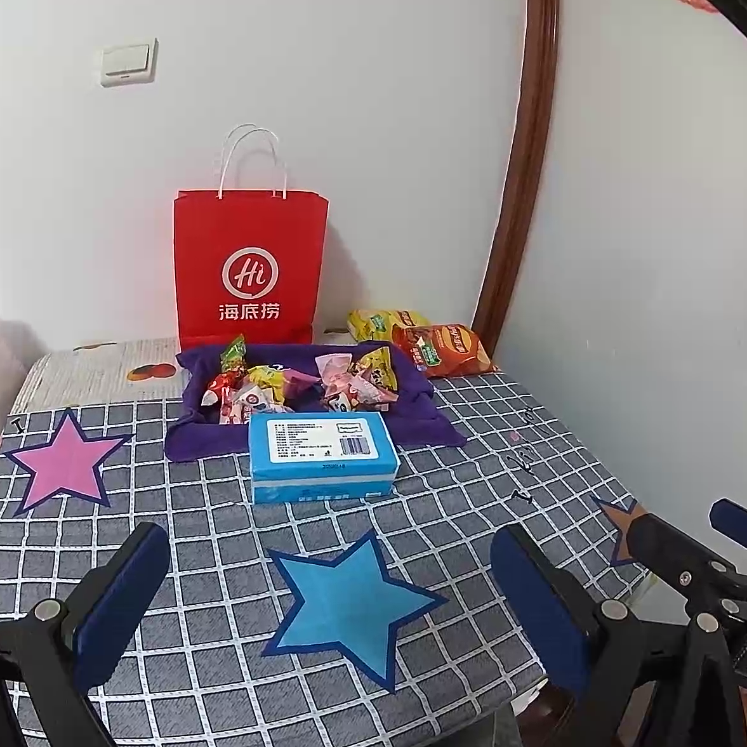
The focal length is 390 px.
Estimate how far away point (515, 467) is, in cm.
50.3
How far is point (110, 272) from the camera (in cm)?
57.0
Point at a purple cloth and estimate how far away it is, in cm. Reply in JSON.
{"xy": [416, 423], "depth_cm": 50.5}
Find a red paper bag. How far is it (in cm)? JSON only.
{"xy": [247, 248], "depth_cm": 52.1}
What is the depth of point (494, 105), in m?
0.575
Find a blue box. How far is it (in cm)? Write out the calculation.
Pixel: (303, 457)
Edges: (250, 458), (396, 453)
Size in pixels = √((396 - 250)² + (458 - 453)²) = 146 px
Real size ≈ 15.5 cm
Distance from the camera = focal length × real size / size in pixels = 390 × 15.5 / 146 = 41.4 cm
